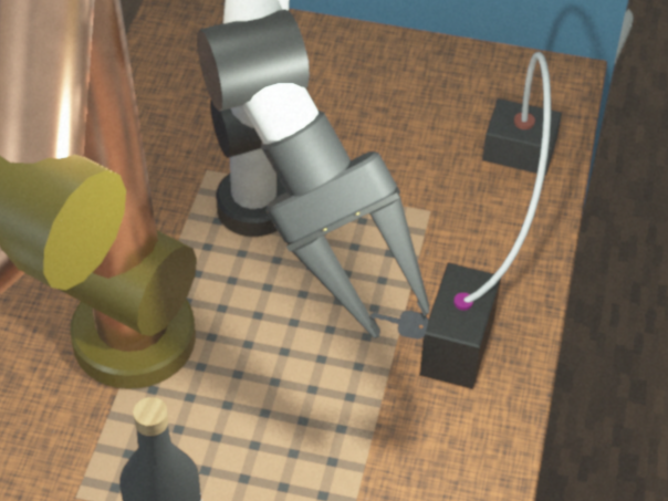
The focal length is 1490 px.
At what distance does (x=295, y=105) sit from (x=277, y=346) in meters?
0.509

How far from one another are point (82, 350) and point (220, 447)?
0.197 m

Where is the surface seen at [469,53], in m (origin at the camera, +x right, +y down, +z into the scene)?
(0.190, -0.277, 2.096)

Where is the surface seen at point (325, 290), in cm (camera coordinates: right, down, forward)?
(-1.0, 4.8, 181.4)

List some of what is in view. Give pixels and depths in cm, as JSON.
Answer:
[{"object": "bottle", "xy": [160, 489], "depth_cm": 138.8}, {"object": "key", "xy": [407, 323], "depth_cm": 139.7}]

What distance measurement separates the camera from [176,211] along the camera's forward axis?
1894 millimetres

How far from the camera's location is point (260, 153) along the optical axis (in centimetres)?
177.8

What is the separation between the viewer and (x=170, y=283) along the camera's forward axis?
1.637m

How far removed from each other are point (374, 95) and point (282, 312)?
395 millimetres

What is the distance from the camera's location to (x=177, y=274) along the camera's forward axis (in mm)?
1642

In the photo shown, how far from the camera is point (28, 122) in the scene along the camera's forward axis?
122.1 centimetres

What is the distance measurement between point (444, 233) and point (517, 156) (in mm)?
151

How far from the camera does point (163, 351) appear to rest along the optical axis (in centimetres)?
170.7

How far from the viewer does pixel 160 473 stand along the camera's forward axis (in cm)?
138.0

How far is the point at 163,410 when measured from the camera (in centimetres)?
133.7
